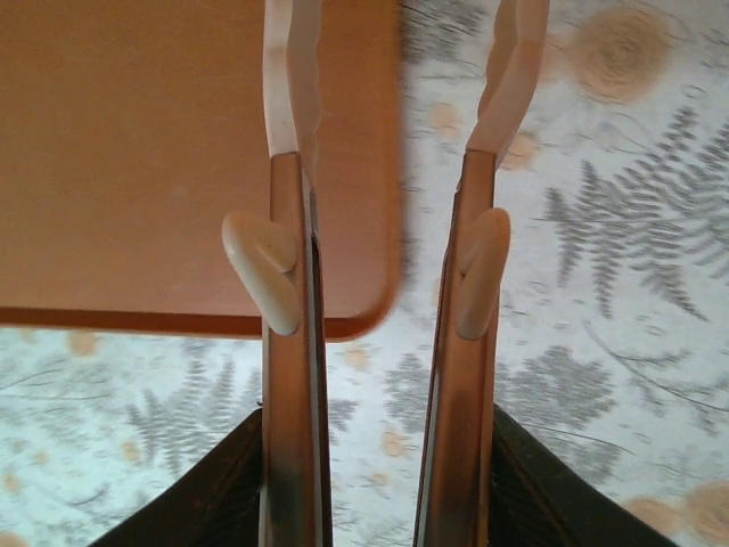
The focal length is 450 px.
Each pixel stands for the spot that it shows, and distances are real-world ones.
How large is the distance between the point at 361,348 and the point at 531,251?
10.3 centimetres

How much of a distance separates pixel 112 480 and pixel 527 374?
0.290 m

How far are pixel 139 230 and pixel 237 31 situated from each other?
12.1 centimetres

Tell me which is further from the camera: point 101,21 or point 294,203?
point 101,21

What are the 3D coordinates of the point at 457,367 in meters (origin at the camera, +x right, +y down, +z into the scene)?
(0.016, 0.016, 0.079)

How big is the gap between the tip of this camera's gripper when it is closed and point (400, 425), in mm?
169

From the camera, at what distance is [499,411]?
0.279 feet

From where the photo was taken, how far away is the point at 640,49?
0.189m

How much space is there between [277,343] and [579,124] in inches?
7.19

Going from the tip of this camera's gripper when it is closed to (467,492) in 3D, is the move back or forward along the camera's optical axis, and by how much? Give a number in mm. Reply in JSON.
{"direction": "back", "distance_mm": 21}

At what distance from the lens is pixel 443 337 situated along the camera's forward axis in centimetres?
8.1

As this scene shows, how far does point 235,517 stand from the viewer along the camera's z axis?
6.7 centimetres

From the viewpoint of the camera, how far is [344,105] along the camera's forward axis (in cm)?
21.3

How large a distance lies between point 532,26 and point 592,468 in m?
0.230

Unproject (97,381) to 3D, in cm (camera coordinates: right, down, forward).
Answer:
(-17.7, 6.8, 29.0)

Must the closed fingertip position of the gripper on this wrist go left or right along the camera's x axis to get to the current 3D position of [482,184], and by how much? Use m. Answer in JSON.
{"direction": "right", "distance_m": 0.023}

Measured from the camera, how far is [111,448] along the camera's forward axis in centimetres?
30.2

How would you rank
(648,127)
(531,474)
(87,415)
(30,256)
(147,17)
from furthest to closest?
(87,415)
(30,256)
(147,17)
(648,127)
(531,474)

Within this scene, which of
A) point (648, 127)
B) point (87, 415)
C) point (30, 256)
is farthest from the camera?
point (87, 415)

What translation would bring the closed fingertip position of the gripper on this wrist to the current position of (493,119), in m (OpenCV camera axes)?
(0.027, -0.069, 0.006)

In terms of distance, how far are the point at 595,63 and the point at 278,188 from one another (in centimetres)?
16.9

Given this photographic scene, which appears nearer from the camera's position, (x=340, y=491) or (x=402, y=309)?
(x=402, y=309)

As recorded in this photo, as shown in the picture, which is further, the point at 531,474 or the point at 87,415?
the point at 87,415

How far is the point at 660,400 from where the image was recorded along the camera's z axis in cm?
22.3

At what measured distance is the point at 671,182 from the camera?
7.82 inches

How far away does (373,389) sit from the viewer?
0.253 metres

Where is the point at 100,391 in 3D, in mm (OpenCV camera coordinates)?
(-176, 75, 291)
